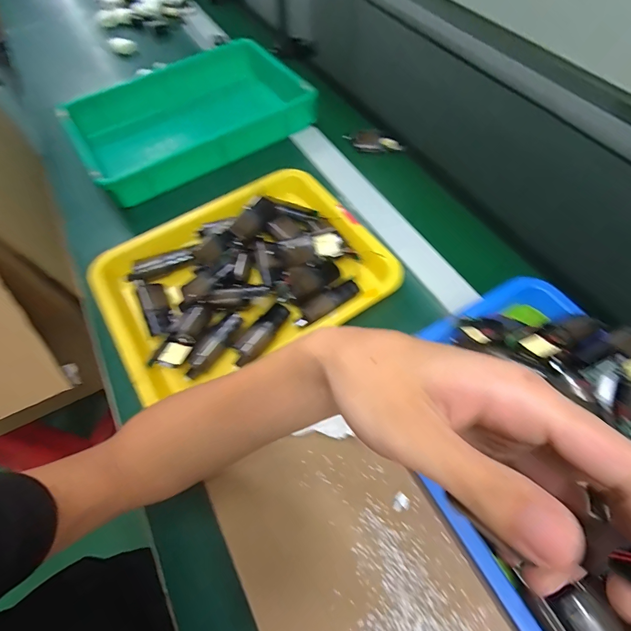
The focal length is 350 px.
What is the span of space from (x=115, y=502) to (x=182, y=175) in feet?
1.548

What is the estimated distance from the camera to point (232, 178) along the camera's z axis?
62.0 centimetres

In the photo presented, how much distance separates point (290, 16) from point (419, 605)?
1.846 metres

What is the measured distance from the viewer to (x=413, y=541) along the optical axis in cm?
31.9

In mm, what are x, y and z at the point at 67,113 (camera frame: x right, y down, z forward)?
(-414, -337, 590)

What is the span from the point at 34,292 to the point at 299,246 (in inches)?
13.16

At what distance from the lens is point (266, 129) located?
578mm

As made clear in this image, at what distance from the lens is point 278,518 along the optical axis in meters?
0.333

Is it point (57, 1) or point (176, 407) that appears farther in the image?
point (57, 1)

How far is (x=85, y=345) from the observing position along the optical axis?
0.526 metres

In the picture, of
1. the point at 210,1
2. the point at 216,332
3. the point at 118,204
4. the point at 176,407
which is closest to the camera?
the point at 176,407

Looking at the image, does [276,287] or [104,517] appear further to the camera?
[276,287]

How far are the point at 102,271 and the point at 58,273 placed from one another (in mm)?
48

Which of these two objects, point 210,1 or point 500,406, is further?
point 210,1

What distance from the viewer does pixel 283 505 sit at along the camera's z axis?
338 mm

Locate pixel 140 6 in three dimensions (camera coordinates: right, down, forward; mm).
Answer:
(-436, -768, 878)

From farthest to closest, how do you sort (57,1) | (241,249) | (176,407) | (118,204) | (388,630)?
(57,1) → (118,204) → (241,249) → (388,630) → (176,407)

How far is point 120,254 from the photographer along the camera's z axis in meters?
0.472

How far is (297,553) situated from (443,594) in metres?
0.128

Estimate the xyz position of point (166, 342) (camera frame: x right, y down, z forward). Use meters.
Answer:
(-0.171, 0.031, 0.405)

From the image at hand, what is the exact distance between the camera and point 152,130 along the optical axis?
67.3 centimetres

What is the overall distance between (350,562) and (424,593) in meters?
0.065

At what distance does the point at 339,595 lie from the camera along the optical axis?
30.1 cm
